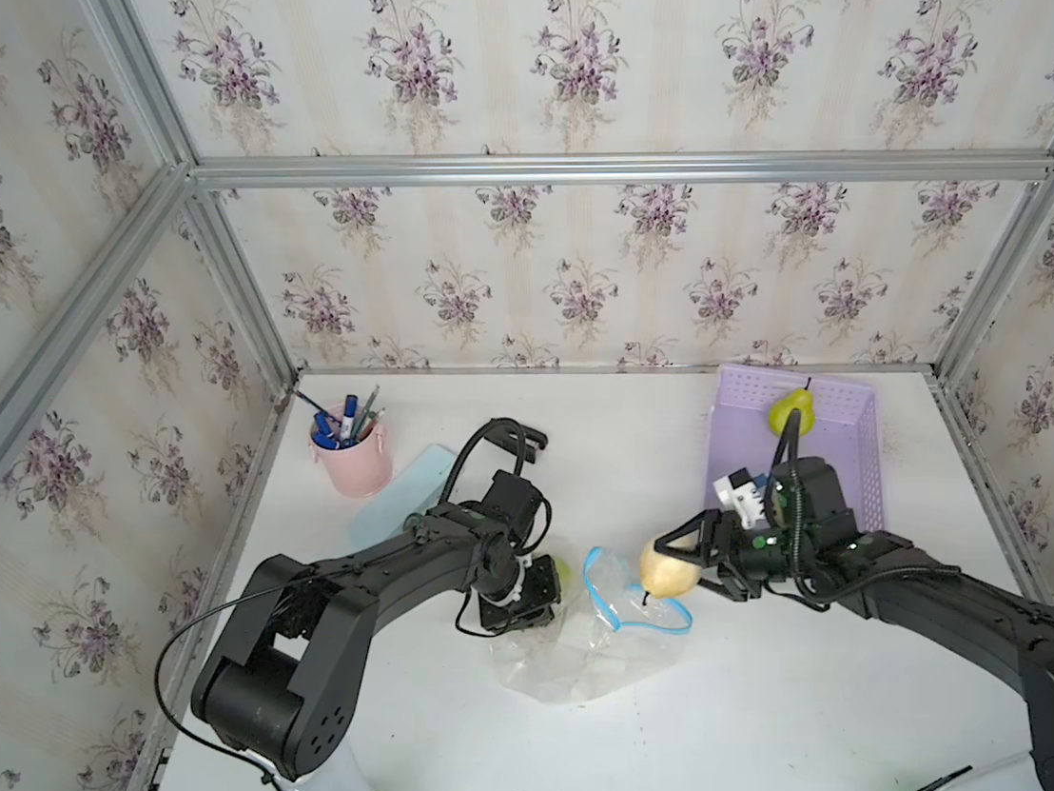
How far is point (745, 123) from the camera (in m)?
0.953
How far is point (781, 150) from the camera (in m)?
0.977
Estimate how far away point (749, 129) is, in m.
0.959
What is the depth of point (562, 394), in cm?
121.6
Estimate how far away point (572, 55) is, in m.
0.885
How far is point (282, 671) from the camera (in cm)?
48.2
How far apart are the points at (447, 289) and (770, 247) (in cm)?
52.7
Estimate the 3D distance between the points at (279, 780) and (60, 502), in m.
0.462
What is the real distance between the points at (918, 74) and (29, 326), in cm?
108.1
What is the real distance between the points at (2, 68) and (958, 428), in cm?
135.9
